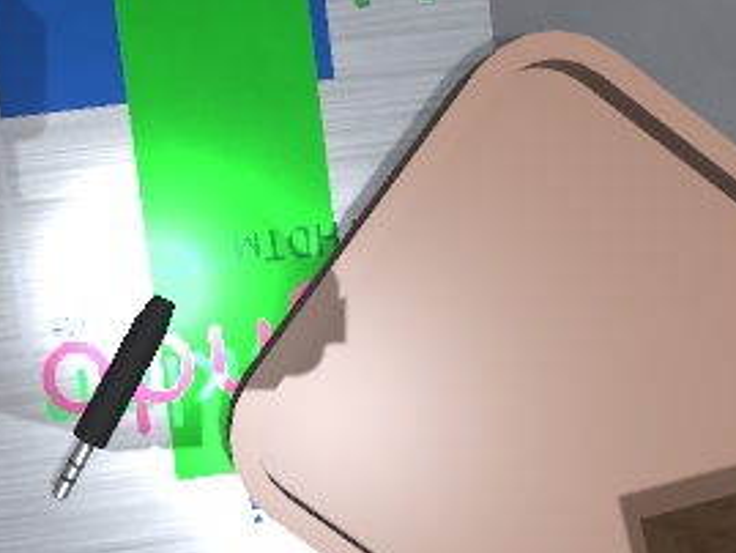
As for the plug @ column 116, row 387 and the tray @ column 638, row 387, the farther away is the tray.
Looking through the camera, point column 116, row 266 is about 162 mm away.
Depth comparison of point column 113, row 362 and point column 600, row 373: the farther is point column 600, row 373.
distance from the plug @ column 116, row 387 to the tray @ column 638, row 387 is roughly 114 mm
